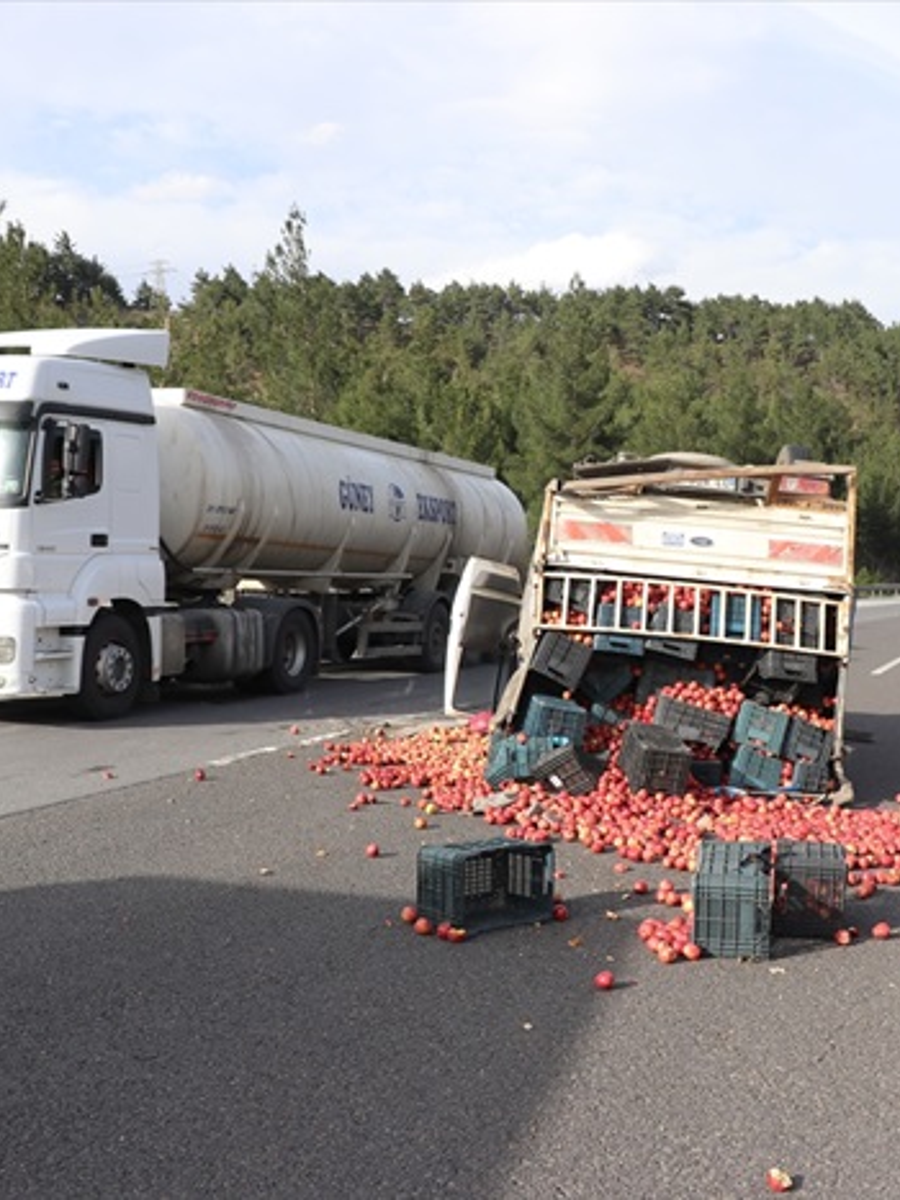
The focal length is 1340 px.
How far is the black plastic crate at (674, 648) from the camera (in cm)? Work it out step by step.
Edge pixels: (643, 644), (697, 652)
Real size ≈ 39.6 cm
Apparent size = sqrt((697 - 643)^2 + (652 - 644)^2) = 55 px
Depth = focal length * real size / apparent size = 1340 * 39.6 / 55 = 964.8 cm
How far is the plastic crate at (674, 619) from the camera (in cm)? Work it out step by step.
Edge pixels: (648, 619), (696, 622)
Real size ≈ 34.7 cm
Apparent size = sqrt((696 - 648)^2 + (622 - 619)^2) = 48 px
Depth = focal length * real size / apparent size = 1340 * 34.7 / 48 = 968.7 cm
